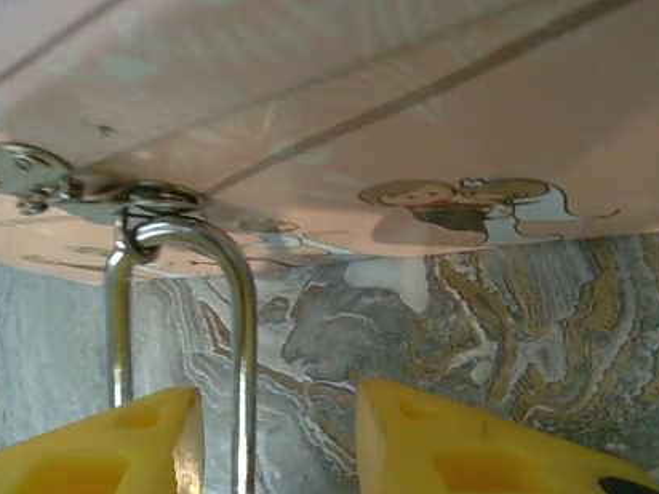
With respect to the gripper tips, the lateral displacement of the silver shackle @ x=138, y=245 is 2 cm to the left.
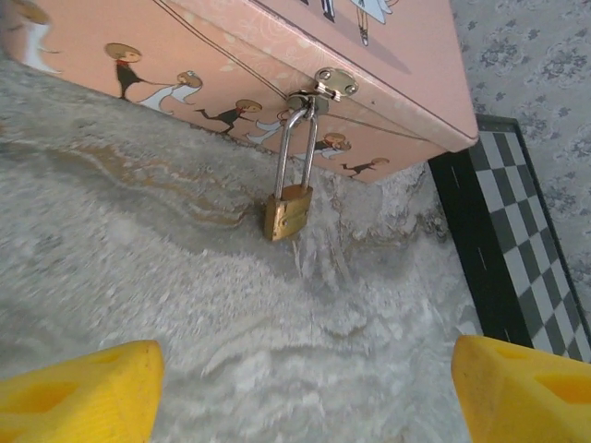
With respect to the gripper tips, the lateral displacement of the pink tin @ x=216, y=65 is 4 cm to the left.
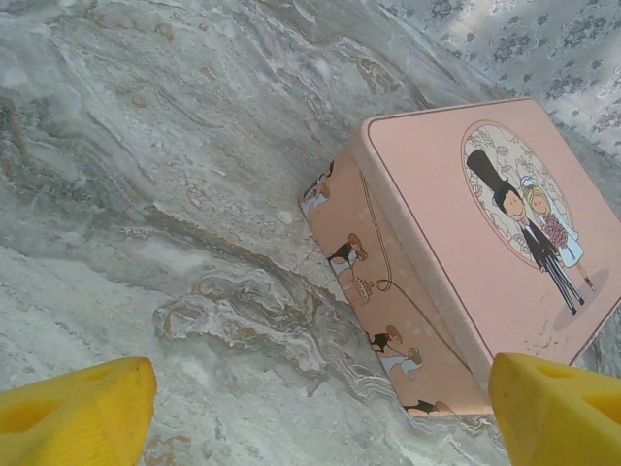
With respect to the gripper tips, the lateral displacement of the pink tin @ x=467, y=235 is 8 cm to the right.
